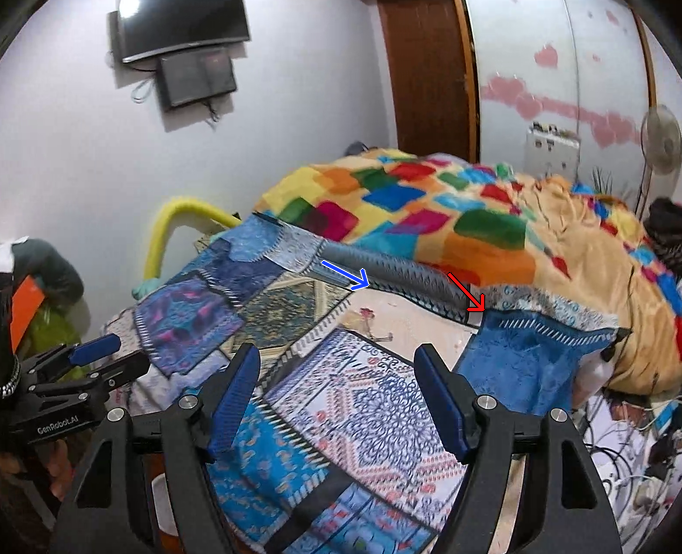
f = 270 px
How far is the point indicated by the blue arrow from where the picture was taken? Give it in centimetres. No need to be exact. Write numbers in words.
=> Fifty-eight centimetres.
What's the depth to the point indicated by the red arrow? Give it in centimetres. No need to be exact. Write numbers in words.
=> Forty-two centimetres.
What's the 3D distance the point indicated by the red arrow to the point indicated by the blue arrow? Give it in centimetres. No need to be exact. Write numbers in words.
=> Twenty-five centimetres.
